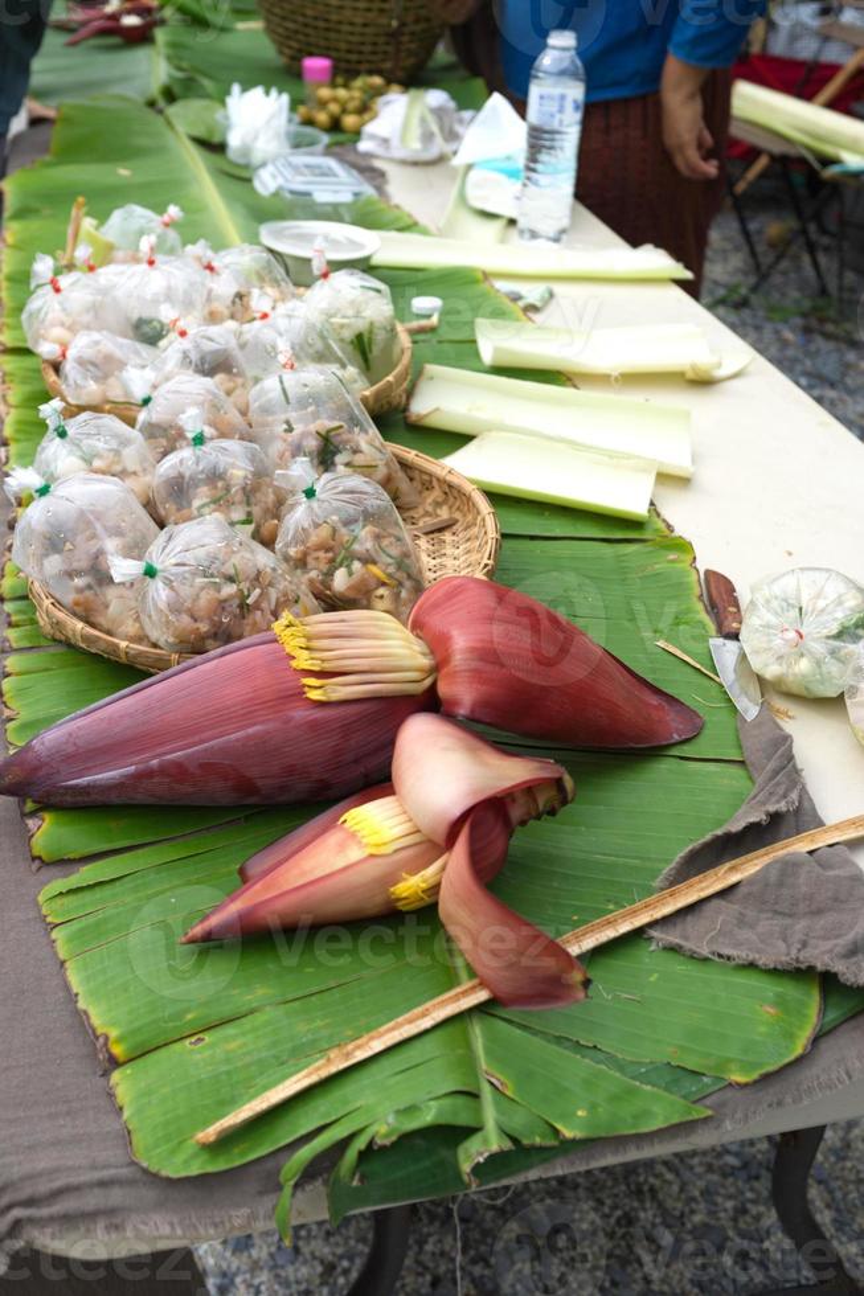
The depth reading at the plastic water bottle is 1.7 metres.
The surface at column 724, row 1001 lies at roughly 1.0 metres from the camera.
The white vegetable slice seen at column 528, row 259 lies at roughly 1.7 metres from the camera.
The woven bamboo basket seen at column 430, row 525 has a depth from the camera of 1.3 metres.
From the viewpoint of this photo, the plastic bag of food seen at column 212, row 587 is 1.1 metres away.
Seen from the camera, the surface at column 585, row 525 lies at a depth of 1.3 metres.
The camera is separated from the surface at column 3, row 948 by 1.0 metres.
